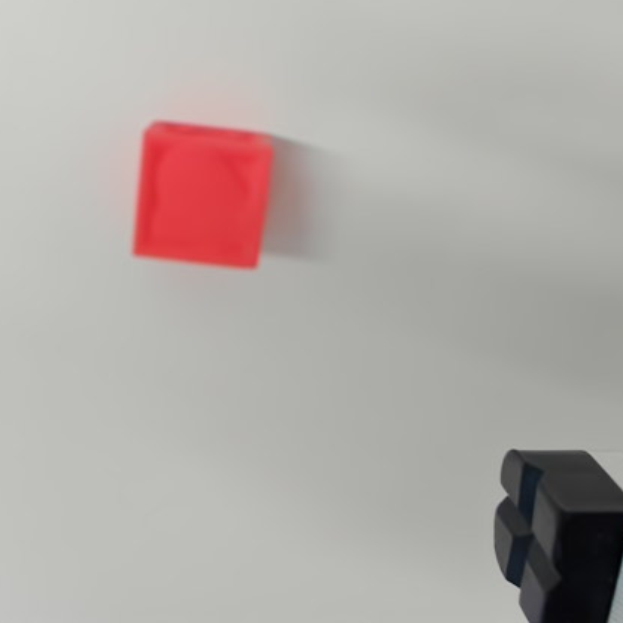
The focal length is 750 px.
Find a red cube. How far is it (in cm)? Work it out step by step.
Location: (206, 176)
Endpoints: (140, 187), (266, 201)
Size in the image = √((266 − 140)² + (201 − 187)²) = 127 px
Actual size ≈ 5.3 cm
Distance = focal length × actual size / size in the image = 750 × 5.3 / 127 = 31.3 cm
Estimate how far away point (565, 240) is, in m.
0.370
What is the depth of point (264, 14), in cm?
34.2
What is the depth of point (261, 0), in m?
0.340
